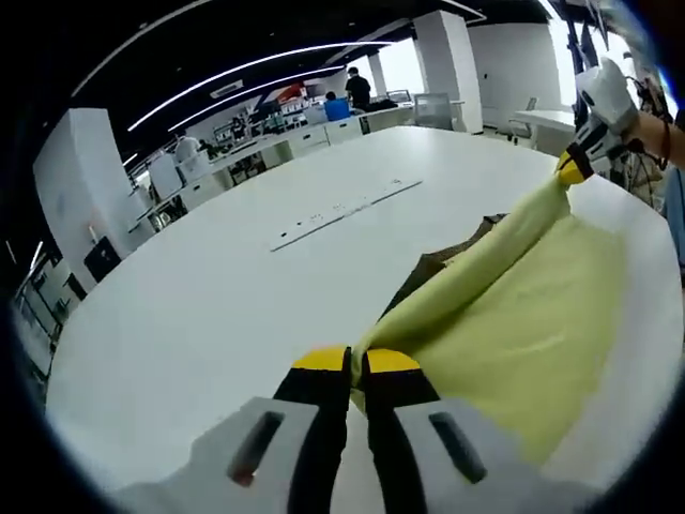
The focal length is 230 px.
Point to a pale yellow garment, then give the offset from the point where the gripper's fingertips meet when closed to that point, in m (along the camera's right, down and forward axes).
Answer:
[504,310], offset (0.133, -0.002, 0.034)

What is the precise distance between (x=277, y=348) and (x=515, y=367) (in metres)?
0.208

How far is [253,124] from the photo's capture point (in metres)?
4.470

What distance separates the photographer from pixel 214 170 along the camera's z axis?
1733 mm

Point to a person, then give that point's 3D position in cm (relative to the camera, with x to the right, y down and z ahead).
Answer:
[359, 88], at (10.3, -265.9, 294.0)

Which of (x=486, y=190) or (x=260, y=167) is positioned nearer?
(x=486, y=190)

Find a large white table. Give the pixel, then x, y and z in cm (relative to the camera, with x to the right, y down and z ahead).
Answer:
(215, 300), at (-19.4, 6.6, 27.4)

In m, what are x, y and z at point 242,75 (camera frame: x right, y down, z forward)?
(-2.616, -4.221, 3.627)

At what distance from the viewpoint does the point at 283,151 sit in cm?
220.5

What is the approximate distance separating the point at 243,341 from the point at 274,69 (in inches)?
254.32

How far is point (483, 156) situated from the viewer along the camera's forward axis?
0.446 meters

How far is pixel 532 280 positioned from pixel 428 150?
483mm

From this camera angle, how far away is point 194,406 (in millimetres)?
154

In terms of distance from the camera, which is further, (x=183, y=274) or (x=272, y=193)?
(x=272, y=193)

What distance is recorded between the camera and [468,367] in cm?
13.3

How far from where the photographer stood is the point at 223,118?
441.9 centimetres

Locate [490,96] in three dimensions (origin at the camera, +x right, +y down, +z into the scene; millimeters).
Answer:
(2766, -3137, 3074)

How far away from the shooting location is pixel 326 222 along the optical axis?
355mm

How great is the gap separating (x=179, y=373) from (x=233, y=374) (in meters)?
0.097

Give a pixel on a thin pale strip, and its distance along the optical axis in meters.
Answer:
[343, 212], 0.367 meters

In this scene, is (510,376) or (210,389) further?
(210,389)
